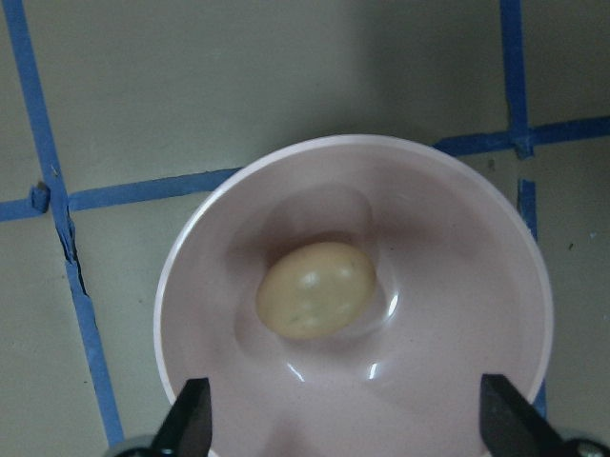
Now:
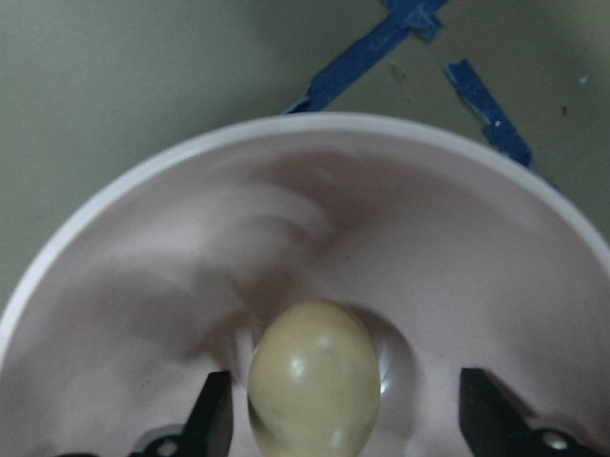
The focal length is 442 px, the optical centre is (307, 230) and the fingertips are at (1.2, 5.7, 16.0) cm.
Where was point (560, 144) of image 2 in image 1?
[557, 265]
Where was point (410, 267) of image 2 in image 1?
[426, 275]
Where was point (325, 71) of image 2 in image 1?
[452, 139]
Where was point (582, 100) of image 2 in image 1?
[585, 246]
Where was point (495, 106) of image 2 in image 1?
[534, 219]
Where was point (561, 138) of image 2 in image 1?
[560, 262]
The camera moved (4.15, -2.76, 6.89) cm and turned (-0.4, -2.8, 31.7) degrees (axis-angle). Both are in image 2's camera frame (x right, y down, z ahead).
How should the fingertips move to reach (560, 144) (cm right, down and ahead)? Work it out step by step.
Match in image 1: (557, 265)
Lens distortion: small
Corrected for the turn = (557, 265) rotated by (0.4, 2.8, -31.7) degrees = (565, 116)
Parallax in y = 116 - 144 = -28 px
Pixels from centre = 116 - 230 = -114 px
Depth = (focal length · move down - pixels from centre · move ahead) / parallax = (442 · (-2.76) - (-114) · 6.89) / (-28) = (-1219.92 - (-785.46)) / (-28) = -434.46 / (-28) = 15.5 cm
Right of the camera = (x - centre x) · depth / focal length = (560 - 307) · 15.5 / 442 = 8.9 cm
Down from the camera = (y - centre y) · depth / focal length = (144 - 230) · 15.5 / 442 = -3.0 cm
Offset = (right, down, depth) - fingertips = (8.9, -3.0, 15.5) - (1.2, 5.7, 16.0) = (7.7, -8.7, -0.5) cm
Is that point where the fingertips would close? no
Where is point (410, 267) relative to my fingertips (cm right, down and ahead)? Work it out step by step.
Match in image 1: (426, 275)
Lens distortion: small
Corrected for the turn = (426, 275) rotated by (0.4, 2.8, -31.7) degrees = (454, 197)
Parallax in y = 197 - 267 = -70 px
Pixels from centre = 197 - 230 = -33 px
Depth = (focal length · move down - pixels from centre · move ahead) / parallax = (442 · (-2.76) - (-33) · 6.89) / (-70) = (-1219.92 - (-227.37)) / (-70) = -992.55 / (-70) = 14.2 cm
Right of the camera = (x - centre x) · depth / focal length = (410 - 307) · 14.2 / 442 = 3.3 cm
Down from the camera = (y - centre y) · depth / focal length = (267 - 230) · 14.2 / 442 = 1.2 cm
Offset = (right, down, depth) - fingertips = (3.3, 1.2, 14.2) - (1.2, 5.7, 16.0) = (2.1, -4.5, -1.8) cm
Is that point where the fingertips would close? no
